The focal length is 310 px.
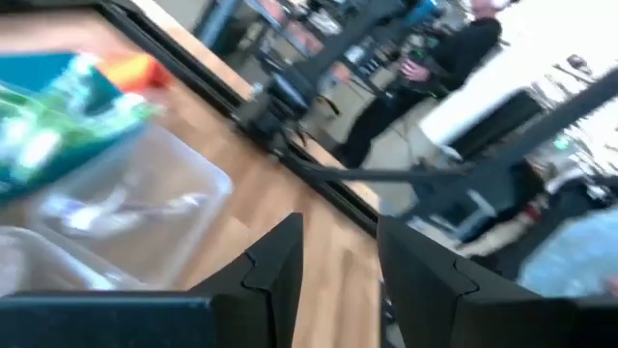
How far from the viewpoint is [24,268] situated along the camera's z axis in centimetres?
22.4

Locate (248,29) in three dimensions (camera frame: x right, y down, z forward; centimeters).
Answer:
(-48.9, -115.0, 243.9)

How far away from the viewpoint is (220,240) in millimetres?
432

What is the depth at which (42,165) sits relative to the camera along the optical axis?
0.289 meters

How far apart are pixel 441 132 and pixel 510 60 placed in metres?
1.005

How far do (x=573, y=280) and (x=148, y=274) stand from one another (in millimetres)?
2321

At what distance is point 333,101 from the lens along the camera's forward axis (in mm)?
3525

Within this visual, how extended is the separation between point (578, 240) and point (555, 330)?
2458 millimetres

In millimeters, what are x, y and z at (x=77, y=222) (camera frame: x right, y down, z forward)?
(-189, 37, 250)

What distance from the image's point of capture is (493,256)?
695 mm

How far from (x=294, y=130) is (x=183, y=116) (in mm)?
220

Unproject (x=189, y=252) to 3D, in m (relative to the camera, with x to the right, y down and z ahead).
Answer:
(-0.151, 0.095, 0.388)

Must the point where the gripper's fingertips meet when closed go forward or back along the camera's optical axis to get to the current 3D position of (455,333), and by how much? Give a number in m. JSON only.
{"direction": "back", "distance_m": 0.051}

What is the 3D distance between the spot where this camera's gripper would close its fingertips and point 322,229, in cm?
49.8

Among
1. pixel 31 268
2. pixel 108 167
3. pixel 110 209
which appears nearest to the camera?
pixel 31 268

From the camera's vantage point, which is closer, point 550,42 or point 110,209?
point 110,209

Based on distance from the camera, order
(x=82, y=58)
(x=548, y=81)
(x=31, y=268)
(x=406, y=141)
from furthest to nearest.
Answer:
(x=406, y=141) → (x=548, y=81) → (x=82, y=58) → (x=31, y=268)

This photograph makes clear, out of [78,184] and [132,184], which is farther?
[132,184]

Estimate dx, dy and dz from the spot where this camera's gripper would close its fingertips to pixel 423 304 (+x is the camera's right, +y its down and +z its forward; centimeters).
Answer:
(1.6, 1.0, -3.9)

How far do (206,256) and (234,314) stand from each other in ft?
1.284

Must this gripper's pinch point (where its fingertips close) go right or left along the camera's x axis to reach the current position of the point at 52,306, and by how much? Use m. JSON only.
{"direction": "left", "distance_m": 0.039}

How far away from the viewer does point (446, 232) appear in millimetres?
2262

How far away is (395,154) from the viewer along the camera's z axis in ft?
13.240

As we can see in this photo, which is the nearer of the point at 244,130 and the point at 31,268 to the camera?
the point at 31,268

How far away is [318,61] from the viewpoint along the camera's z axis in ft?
1.881

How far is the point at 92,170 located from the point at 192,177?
0.446 ft

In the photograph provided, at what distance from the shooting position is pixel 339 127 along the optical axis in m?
3.366
